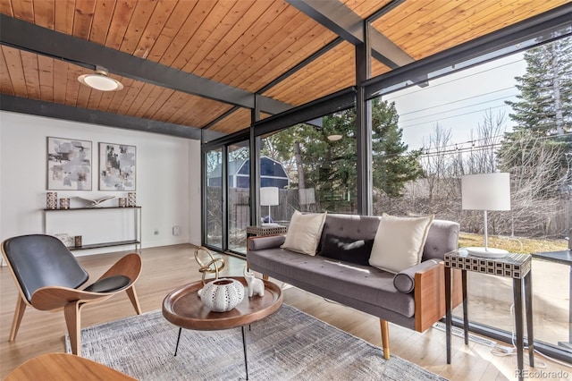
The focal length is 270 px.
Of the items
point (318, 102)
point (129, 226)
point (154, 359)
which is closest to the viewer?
point (154, 359)

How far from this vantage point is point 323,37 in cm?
309

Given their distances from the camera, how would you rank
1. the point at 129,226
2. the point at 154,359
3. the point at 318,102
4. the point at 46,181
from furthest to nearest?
the point at 129,226 → the point at 46,181 → the point at 318,102 → the point at 154,359

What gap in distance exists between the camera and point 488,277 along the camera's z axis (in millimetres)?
2250

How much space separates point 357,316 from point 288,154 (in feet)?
8.02

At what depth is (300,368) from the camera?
1.74 metres

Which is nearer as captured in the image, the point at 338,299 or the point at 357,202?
the point at 338,299

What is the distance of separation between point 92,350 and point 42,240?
1.10 metres

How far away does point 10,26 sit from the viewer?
2508mm

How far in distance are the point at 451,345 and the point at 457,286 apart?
424 mm

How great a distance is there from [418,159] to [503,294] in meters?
1.30

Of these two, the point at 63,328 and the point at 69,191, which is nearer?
the point at 63,328

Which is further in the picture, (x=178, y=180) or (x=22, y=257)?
(x=178, y=180)

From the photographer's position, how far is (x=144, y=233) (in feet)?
19.3

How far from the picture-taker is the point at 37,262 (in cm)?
221

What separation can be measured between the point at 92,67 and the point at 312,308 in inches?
138

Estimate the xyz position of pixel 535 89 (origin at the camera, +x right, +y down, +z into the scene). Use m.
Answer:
(1.83, -0.74, 1.98)

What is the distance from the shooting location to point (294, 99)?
14.0ft

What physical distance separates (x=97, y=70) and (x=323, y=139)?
271cm

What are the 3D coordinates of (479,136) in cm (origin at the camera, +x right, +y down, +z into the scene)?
(160, -45, 224)

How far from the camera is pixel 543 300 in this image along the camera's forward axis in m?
1.96

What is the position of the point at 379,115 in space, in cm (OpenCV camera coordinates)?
(100, -80, 291)

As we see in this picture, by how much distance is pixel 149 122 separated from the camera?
5.67 meters
